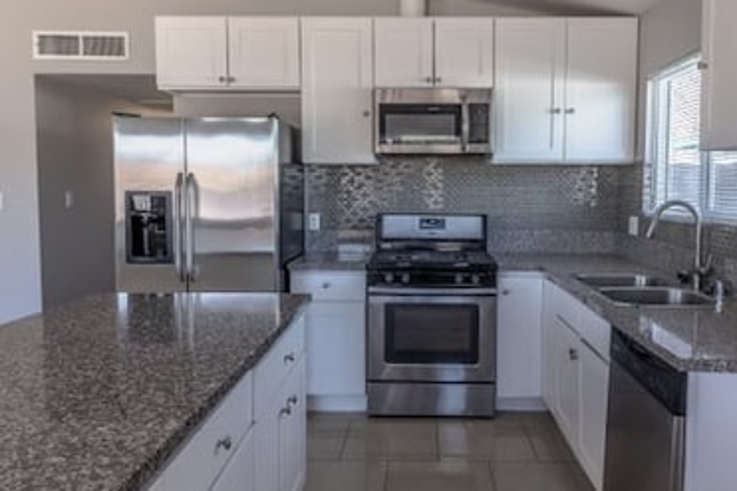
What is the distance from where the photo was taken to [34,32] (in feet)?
13.4

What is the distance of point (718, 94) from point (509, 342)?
1.85 m

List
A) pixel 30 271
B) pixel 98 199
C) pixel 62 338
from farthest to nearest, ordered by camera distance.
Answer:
pixel 98 199 > pixel 30 271 > pixel 62 338

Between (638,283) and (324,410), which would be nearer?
(638,283)

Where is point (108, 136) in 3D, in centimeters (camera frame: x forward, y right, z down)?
(537, -224, -95)

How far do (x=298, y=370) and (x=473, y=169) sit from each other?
7.03ft

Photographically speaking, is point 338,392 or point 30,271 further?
point 30,271

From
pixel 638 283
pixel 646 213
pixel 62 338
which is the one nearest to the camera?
pixel 62 338

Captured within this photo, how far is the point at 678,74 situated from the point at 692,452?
7.43 feet

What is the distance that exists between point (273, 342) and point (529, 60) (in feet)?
8.50

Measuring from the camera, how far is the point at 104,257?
17.5 feet

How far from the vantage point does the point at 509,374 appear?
3497 mm

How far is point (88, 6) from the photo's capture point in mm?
4068

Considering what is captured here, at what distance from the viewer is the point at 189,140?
10.9 feet

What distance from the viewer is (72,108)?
473 centimetres

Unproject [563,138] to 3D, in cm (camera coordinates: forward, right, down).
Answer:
(368, 117, -65)

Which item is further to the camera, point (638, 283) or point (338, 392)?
point (338, 392)

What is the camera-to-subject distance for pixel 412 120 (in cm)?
353

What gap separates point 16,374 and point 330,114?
2569 millimetres

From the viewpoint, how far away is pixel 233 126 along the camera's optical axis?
3.30 metres

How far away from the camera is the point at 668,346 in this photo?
1714 millimetres

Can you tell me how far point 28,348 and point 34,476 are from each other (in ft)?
2.59

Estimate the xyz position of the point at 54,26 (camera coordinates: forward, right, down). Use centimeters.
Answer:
(409, -207, -145)
